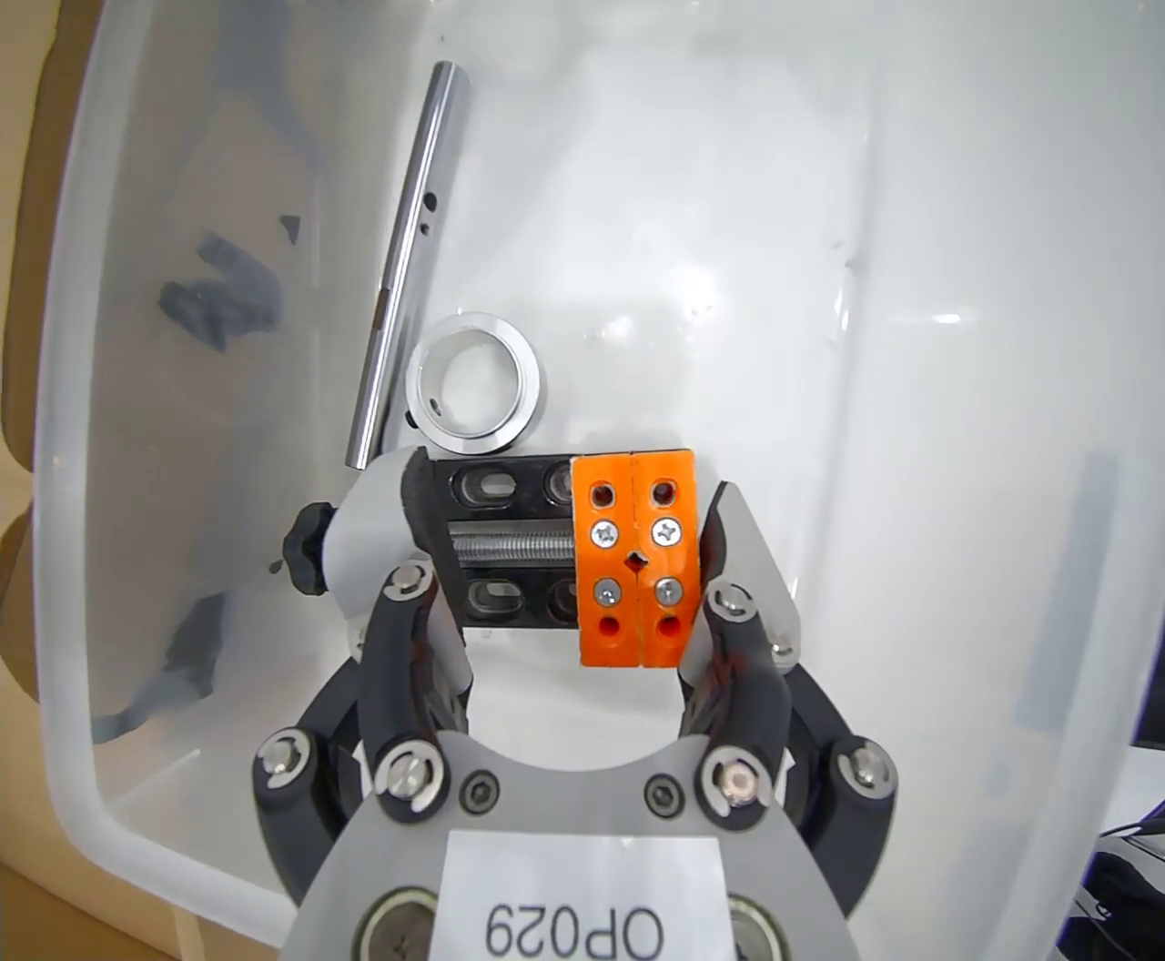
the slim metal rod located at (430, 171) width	1.8 centimeters
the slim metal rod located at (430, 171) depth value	16.1 centimeters
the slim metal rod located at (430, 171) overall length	15.8 centimeters
